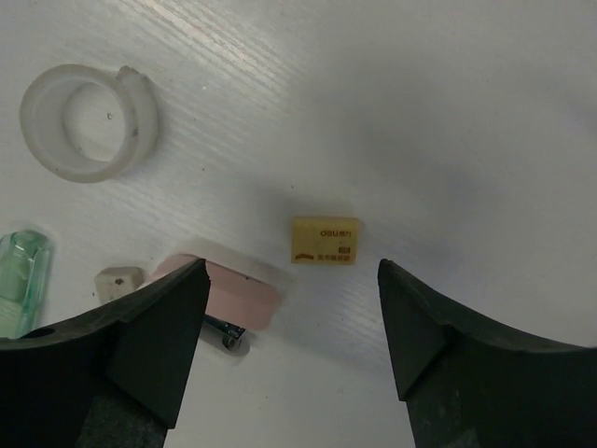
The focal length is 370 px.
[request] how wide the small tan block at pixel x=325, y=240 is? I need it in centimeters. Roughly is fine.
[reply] 3cm
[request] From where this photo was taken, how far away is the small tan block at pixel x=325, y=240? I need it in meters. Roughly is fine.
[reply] 0.18m
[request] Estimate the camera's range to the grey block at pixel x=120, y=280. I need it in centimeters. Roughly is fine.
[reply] 19cm
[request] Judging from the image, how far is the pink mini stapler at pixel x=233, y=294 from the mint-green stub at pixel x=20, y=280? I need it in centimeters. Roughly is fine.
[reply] 12cm
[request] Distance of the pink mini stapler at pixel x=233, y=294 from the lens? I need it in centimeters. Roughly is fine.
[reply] 18cm
